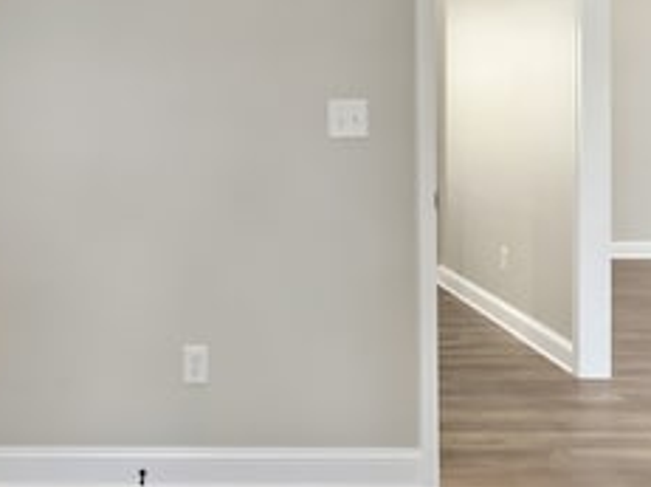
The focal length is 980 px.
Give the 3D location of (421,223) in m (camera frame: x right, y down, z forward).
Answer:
(0.29, -0.07, 3.22)

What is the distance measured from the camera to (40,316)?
3.09 m

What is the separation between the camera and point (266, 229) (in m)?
3.18

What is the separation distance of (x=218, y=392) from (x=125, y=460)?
1.19 feet

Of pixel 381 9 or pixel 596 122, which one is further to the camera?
pixel 596 122

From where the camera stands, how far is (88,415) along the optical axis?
3.16 metres

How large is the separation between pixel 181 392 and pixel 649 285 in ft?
15.8

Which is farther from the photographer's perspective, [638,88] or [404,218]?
[638,88]

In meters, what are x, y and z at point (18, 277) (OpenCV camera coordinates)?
(-0.98, 0.11, 3.06)

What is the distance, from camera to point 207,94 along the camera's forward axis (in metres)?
3.08

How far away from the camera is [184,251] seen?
3.15 meters

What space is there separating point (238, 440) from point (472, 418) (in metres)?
1.18

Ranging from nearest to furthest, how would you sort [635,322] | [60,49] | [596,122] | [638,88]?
[60,49], [596,122], [635,322], [638,88]

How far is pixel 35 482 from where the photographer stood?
10.3 feet

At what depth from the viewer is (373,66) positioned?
3.15 m

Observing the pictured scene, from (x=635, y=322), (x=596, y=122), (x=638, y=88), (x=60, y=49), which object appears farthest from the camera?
(x=638, y=88)

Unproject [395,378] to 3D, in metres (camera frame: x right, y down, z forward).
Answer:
(0.20, 0.41, 3.30)

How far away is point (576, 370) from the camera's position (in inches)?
186

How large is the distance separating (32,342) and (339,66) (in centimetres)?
132

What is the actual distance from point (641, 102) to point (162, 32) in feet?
20.4

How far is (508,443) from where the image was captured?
12.5 feet

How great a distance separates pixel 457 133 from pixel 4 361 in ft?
12.7
